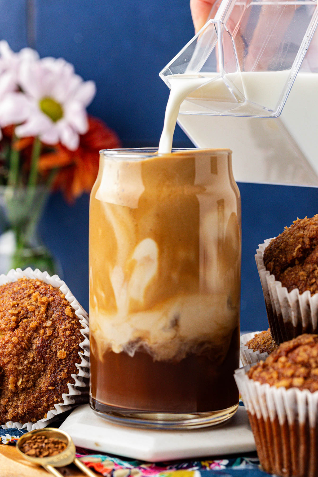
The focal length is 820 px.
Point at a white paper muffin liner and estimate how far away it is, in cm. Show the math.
Pixel: (248, 352)
Opposite edges: (245, 333), (254, 362)
Size in pixels = sqrt((254 - 245)^2 + (362 - 333)^2) = 30 px
True size ≈ 1.8 cm
Distance = focal length * true size / size in pixels = 820 * 1.8 / 30 = 49.2 cm
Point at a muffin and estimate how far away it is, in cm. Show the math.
Pixel: (256, 347)
Opposite edges: (239, 357), (271, 336)
Size in pixels = sqrt((271 - 239)^2 + (357 - 336)^2) = 38 px
True size ≈ 2.2 cm
Distance = focal length * true size / size in pixels = 820 * 2.2 / 38 = 47.5 cm
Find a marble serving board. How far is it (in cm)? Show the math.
Pixel: (158, 438)
Opposite edges: (61, 428), (254, 442)
Size in pixels = sqrt((254 - 61)^2 + (442 - 428)^2) = 194 px
True size ≈ 10.0 cm
Distance = focal length * true size / size in pixels = 820 * 10.0 / 194 = 42.3 cm
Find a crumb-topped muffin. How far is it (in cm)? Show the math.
Pixel: (262, 342)
Opposite edges: (246, 343), (274, 342)
Size in pixels = sqrt((274 - 246)^2 + (343 - 342)^2) = 28 px
True size ≈ 1.7 cm
Distance = focal length * true size / size in pixels = 820 * 1.7 / 28 = 49.8 cm
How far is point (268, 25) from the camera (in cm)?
47.6
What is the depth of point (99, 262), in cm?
43.7
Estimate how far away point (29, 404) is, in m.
0.461
